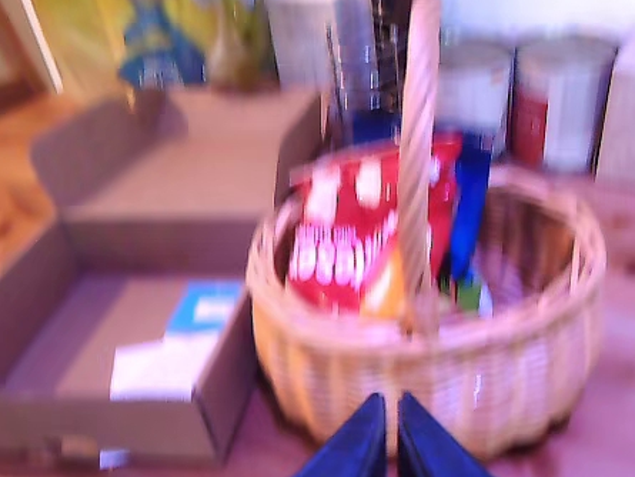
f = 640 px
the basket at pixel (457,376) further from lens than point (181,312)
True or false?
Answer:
false
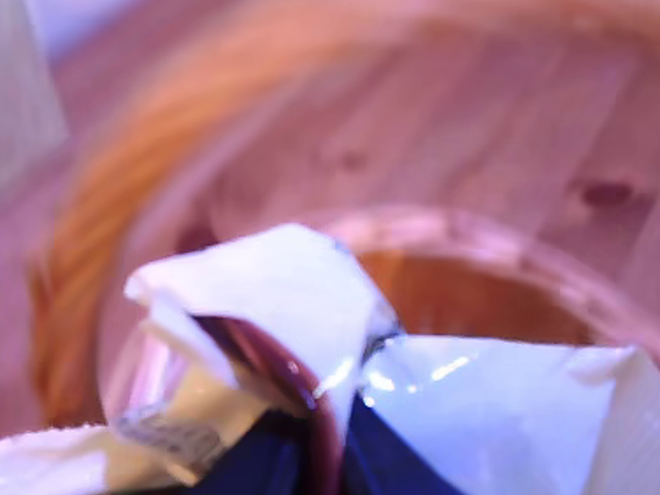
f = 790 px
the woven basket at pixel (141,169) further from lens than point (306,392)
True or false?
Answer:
true
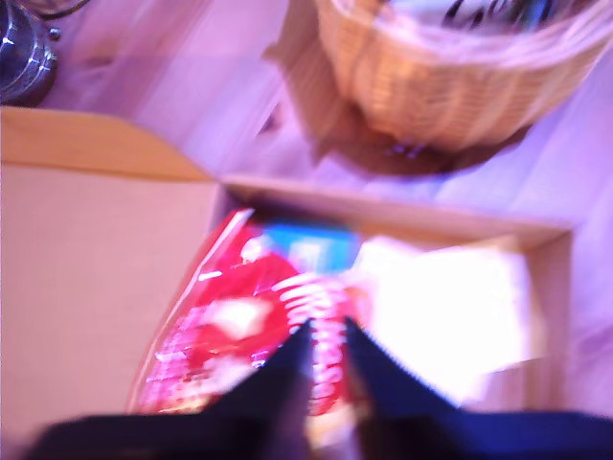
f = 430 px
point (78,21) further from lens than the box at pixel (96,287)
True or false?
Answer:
true
